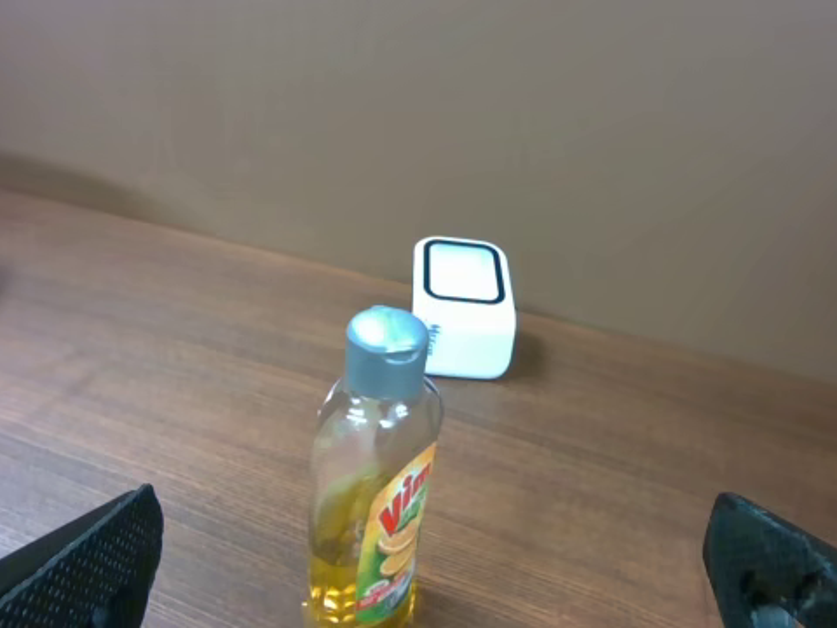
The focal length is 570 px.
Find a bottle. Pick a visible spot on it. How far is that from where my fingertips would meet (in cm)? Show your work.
Where the fingertips would meet: pixel (432, 520), depth: about 9.5 cm
Bottle: pixel (382, 409), depth: about 21.0 cm
Ahead = object depth - fingertip depth = 21.0 - 9.5 = 11.5 cm
Right of the fingertips: about -1.9 cm
Down from the fingertips: about 0.1 cm
Straight-line distance = sqrt(ahead^2 + right^2 + down^2) = sqrt(11.5^2 + (-1.9)^2 + 0.1^2) = 11.7 cm
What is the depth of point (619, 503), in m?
0.378
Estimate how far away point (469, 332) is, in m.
0.476
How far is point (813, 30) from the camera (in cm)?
45.8
